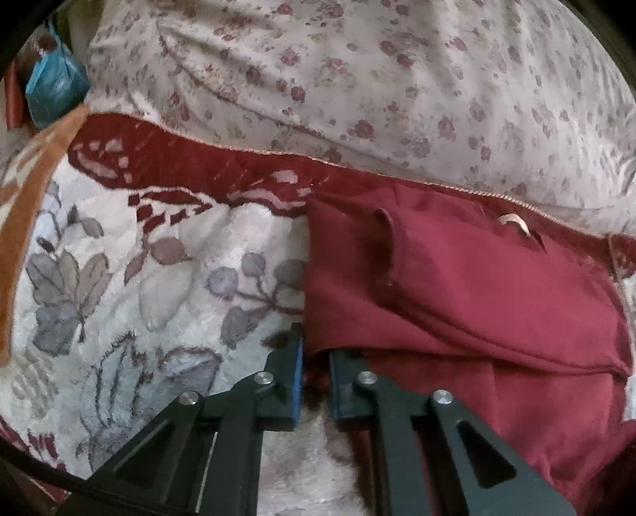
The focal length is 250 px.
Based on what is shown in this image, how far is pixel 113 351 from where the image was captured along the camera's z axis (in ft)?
0.40

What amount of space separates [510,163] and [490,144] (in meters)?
0.05

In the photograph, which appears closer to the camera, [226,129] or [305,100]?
[305,100]

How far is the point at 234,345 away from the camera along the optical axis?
0.13 meters

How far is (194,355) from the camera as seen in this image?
0.388 ft

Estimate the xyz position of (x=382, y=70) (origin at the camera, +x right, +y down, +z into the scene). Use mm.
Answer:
(85, -247, 225)

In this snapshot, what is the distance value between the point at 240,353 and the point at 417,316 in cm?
9.6

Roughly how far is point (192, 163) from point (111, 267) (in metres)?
0.17

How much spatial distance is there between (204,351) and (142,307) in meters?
0.07

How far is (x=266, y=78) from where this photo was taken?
24.4 cm

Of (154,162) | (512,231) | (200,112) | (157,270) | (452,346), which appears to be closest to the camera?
(452,346)

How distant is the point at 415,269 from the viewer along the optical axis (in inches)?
4.38

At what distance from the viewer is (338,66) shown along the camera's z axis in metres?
0.23

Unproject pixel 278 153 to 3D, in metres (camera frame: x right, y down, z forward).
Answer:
(-0.048, -0.150, 0.297)

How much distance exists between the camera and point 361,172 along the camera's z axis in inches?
11.19

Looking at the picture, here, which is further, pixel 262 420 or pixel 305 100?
pixel 305 100

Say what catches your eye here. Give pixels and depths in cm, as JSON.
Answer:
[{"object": "maroon garment", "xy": [457, 278], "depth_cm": 11.5}, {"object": "plush floral blanket", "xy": [119, 286], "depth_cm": 16.3}]

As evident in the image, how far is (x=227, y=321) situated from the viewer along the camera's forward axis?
139 mm
